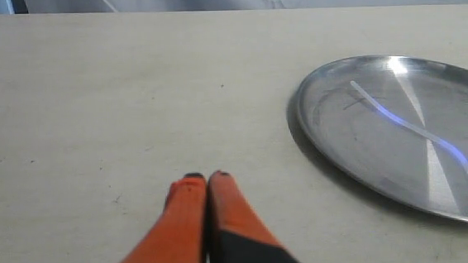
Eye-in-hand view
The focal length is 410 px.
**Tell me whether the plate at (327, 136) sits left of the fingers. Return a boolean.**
False

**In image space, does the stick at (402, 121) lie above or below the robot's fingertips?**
The stick at (402, 121) appears above the robot's fingertips in the image.

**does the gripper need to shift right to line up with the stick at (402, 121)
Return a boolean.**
True

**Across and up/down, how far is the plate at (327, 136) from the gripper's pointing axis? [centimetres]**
Move the gripper 12.0cm right and 10.6cm down.

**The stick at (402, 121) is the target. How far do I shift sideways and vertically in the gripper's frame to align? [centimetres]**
The gripper should go 20.2cm right and 10.2cm down.

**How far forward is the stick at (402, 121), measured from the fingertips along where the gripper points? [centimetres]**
Roughly 28.1cm.

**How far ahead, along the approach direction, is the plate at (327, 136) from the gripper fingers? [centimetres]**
25.6cm more.

